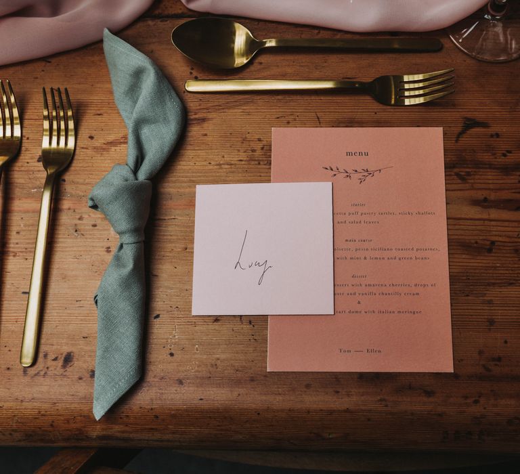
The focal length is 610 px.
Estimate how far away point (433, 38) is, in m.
0.484
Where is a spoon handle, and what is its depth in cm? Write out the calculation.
Pixel: (362, 43)
Edges: (262, 42), (441, 45)
Apparent span = sqrt((441 - 262)^2 + (45 - 42)^2) = 179 px
Real span: about 14.1 cm
Depth = focal length * real span / apparent span = 610 * 14.1 / 179 = 48.1 cm
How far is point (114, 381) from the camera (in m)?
0.429
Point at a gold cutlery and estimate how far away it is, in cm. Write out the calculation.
Pixel: (52, 166)
Edges: (26, 365), (66, 89)
Apparent span = sqrt((66 - 26)^2 + (365 - 89)^2) = 279 px
Real span: about 21.5 cm
Depth = focal length * real span / apparent span = 610 * 21.5 / 279 = 47.0 cm
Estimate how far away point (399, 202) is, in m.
0.455
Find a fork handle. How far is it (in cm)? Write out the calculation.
Pixel: (37, 277)
Edges: (26, 366), (51, 173)
Apparent span = sqrt((51 - 26)^2 + (366 - 173)^2) = 195 px
Real span: about 14.3 cm
Depth = focal length * real span / apparent span = 610 * 14.3 / 195 = 44.7 cm
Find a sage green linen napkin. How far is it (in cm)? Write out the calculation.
Pixel: (129, 213)
Edges: (97, 419), (145, 56)
Apparent span = sqrt((145 - 97)^2 + (419 - 56)^2) = 366 px
Real span: about 26.8 cm
Depth = focal length * real span / apparent span = 610 * 26.8 / 366 = 44.7 cm
